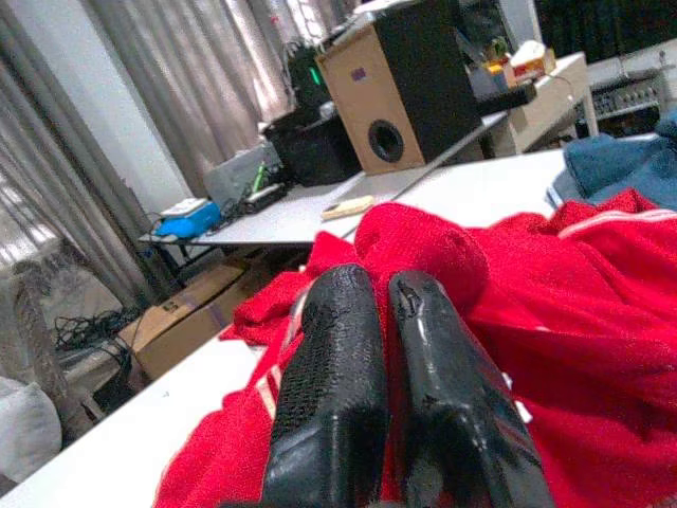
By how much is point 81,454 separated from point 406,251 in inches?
22.29

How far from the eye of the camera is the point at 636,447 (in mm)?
167

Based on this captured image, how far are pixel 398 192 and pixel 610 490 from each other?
2.514 feet

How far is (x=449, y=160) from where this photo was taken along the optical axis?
986mm

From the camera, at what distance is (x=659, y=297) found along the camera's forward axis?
0.274 meters

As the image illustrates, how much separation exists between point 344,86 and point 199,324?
77.5 cm

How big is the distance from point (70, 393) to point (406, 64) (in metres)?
1.147

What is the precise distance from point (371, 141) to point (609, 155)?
24.81 inches

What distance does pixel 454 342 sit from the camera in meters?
0.067

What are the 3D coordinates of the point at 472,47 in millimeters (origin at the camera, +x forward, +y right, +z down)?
(1158, 347, -560)

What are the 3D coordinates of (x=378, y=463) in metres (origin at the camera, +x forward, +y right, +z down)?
(0.061, 0.005, 0.029)

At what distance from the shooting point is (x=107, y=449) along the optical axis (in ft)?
1.589

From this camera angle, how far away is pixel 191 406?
19.03 inches

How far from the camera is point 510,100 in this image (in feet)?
3.561

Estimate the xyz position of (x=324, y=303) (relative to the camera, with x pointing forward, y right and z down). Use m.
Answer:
(0.076, -0.003, 0.008)

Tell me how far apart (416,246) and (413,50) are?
0.941m

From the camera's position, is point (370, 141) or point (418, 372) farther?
point (370, 141)

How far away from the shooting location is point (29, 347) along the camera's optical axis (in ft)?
3.450

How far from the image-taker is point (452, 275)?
4.49 inches

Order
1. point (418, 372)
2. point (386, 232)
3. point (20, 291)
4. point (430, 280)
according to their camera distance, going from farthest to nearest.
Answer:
point (20, 291) → point (386, 232) → point (430, 280) → point (418, 372)

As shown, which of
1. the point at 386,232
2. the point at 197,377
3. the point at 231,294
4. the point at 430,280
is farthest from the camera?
the point at 231,294

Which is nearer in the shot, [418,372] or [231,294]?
[418,372]

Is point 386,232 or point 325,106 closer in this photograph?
point 386,232
